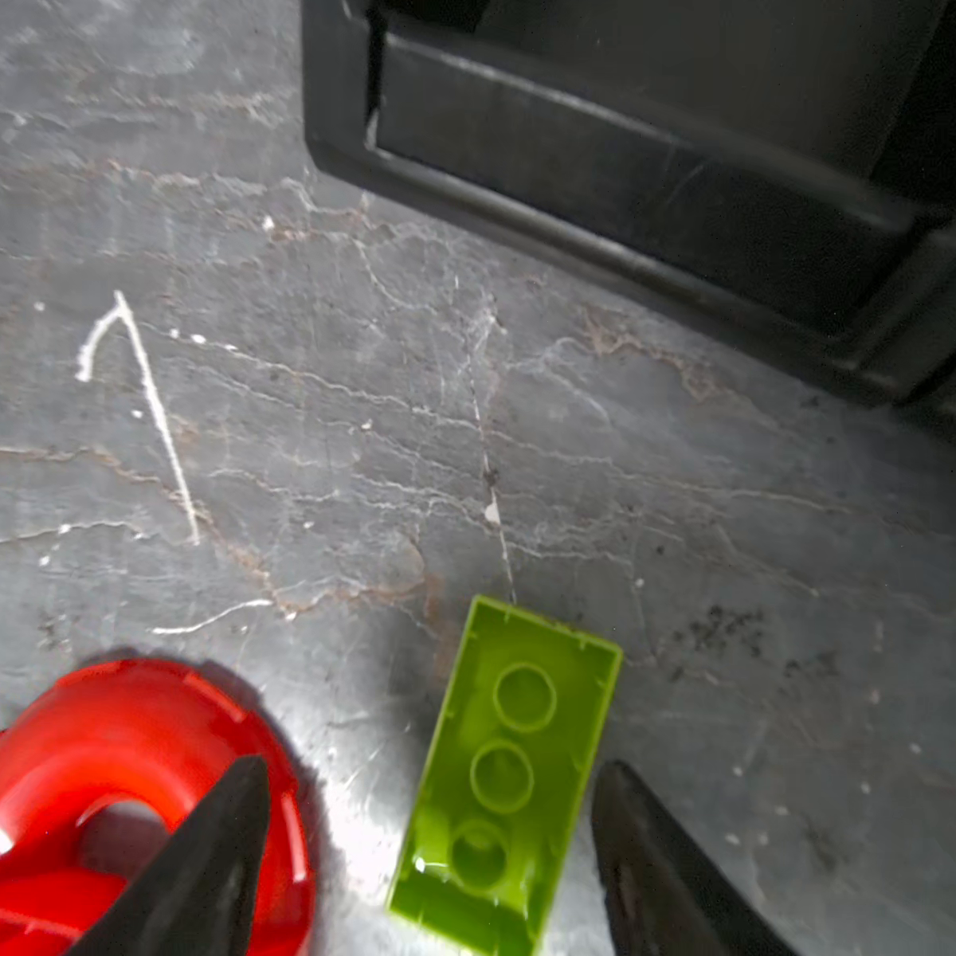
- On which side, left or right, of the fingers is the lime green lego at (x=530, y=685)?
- The answer is right.
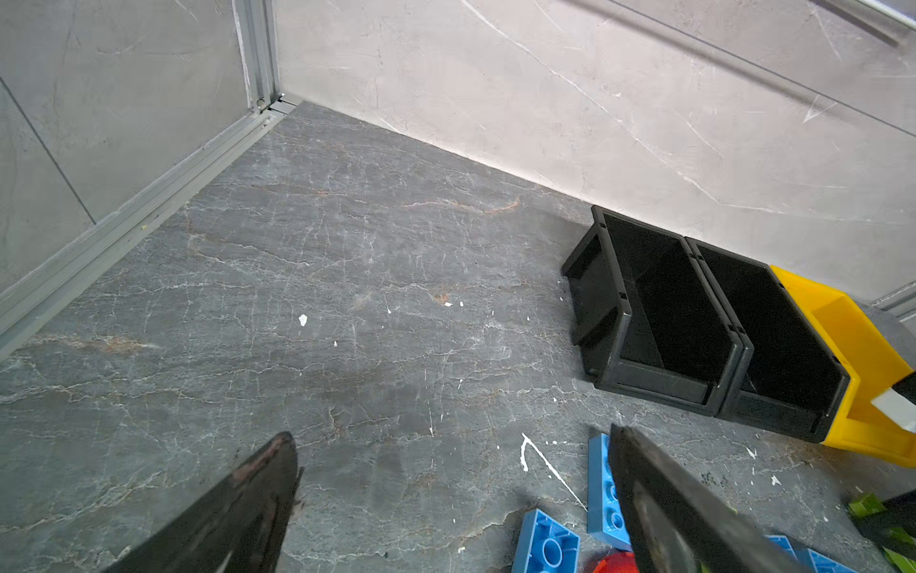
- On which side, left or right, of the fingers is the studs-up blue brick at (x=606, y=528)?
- The answer is right.
